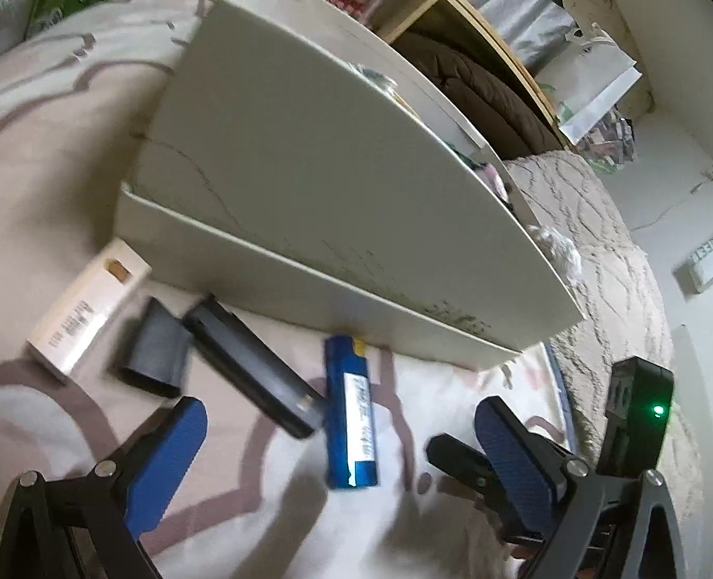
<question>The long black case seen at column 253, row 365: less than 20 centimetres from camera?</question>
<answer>yes</answer>
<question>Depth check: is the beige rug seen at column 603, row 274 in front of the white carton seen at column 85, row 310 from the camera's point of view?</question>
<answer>no</answer>
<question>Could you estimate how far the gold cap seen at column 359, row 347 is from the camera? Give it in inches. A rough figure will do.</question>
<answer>7 inches</answer>
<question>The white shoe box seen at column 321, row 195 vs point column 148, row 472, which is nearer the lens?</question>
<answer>point column 148, row 472</answer>
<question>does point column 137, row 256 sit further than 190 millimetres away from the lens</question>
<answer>no</answer>
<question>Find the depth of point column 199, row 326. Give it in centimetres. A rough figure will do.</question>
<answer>12 centimetres</answer>
